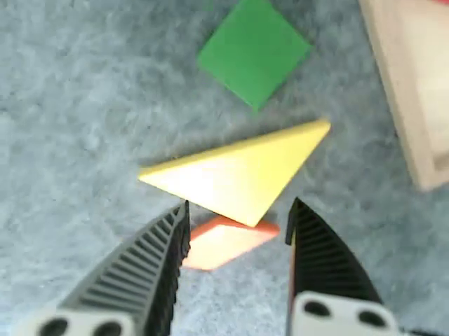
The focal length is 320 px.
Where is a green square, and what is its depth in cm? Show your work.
Pixel: (253, 50)
Edges: (222, 24), (285, 77)
Apparent size = √((285 − 222)² + (77 − 24)²) = 82 px
True size ≈ 3.4 cm
Depth = focal length × true size / apparent size = 320 × 3.4 / 82 = 13.3 cm
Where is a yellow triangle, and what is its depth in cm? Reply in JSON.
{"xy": [236, 180], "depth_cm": 15.5}
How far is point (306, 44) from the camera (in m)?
0.129
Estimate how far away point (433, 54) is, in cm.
14.2
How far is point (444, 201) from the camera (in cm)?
18.5
